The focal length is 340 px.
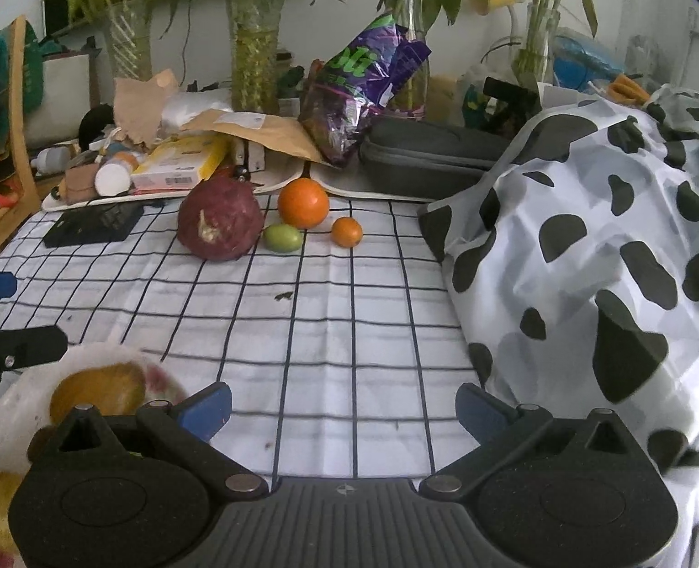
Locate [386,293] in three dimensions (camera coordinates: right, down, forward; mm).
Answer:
(31, 8, 284)

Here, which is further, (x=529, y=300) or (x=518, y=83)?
(x=518, y=83)

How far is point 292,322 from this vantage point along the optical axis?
255 millimetres

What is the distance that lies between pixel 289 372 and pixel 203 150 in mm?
340

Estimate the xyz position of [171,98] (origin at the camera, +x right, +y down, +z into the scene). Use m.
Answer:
(-0.288, -0.307, 0.445)

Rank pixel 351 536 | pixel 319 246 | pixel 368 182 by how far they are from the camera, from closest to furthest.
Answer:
pixel 351 536 → pixel 319 246 → pixel 368 182

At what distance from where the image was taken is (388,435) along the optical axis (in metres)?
0.195

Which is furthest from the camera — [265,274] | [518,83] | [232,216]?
[518,83]

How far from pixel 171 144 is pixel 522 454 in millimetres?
526

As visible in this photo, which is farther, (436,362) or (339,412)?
(436,362)

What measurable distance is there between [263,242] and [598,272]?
11.88 inches

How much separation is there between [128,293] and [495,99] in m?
0.527

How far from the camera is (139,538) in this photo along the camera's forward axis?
3.1cm

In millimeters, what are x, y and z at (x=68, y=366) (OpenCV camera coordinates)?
(-200, 55, 176)

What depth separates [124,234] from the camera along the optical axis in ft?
1.073

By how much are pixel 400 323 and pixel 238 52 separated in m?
0.450

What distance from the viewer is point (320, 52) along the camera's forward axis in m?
0.805

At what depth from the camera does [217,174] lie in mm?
416

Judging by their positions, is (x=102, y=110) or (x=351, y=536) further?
(x=102, y=110)

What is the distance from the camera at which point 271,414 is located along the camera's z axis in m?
0.200

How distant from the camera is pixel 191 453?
6.0 cm

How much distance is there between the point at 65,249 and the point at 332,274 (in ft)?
1.092

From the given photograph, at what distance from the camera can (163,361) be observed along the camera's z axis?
220mm
